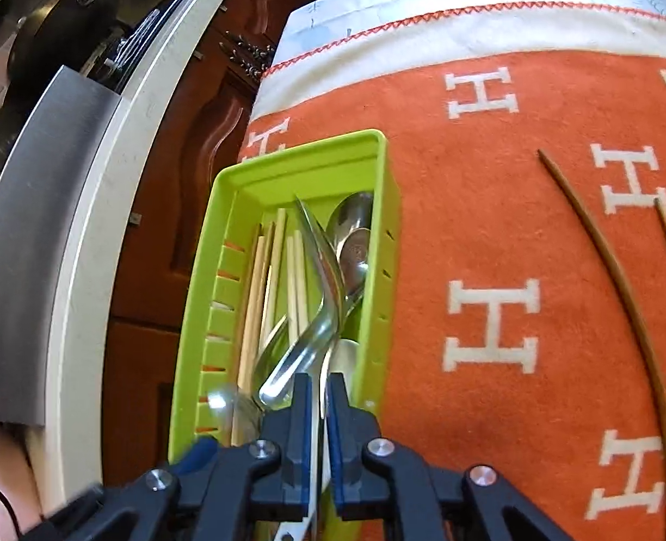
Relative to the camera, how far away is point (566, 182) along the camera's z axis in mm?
138

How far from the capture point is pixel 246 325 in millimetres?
208

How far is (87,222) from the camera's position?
20.7 centimetres

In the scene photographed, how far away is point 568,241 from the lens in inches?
5.27

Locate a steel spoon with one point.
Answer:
(321, 269)

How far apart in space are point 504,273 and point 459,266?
2.4 cm

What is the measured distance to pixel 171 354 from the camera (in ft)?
0.942

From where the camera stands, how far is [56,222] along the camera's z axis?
0.223 m

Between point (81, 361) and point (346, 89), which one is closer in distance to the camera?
point (81, 361)

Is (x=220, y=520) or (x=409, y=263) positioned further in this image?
(x=409, y=263)

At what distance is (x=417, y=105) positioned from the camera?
19.9cm

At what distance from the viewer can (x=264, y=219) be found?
0.752 ft

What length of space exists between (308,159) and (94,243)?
0.178 metres

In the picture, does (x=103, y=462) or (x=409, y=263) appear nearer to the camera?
(x=409, y=263)

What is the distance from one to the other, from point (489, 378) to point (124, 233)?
10.87 inches

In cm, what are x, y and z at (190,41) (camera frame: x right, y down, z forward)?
(-16.1, -27.6, 29.9)

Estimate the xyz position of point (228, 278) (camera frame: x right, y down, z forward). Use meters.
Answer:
(-0.067, 0.004, 0.208)

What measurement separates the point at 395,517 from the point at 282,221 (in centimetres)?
18.9
